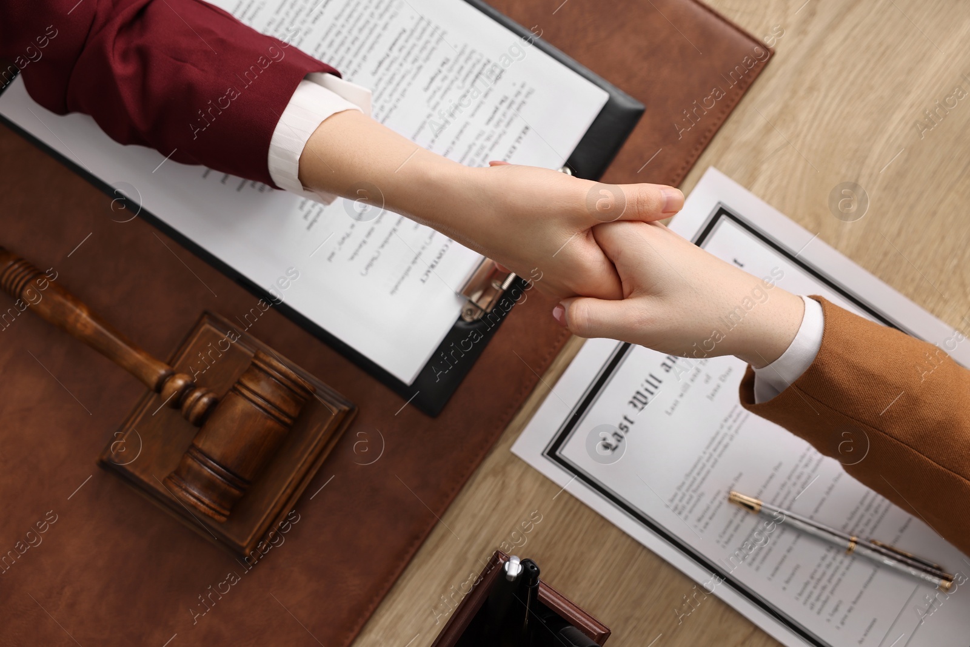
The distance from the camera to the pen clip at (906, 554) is 40.6 cm.
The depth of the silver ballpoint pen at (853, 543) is 40.6 cm.
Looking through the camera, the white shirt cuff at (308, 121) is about 34.2 cm away.
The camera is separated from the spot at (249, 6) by 41.7 cm.
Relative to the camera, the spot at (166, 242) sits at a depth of 41.6 cm.
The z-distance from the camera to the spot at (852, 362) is 32.8 cm.
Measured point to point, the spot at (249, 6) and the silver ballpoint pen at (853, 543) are 47.3 cm apart.
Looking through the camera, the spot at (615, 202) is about 34.3 cm away.
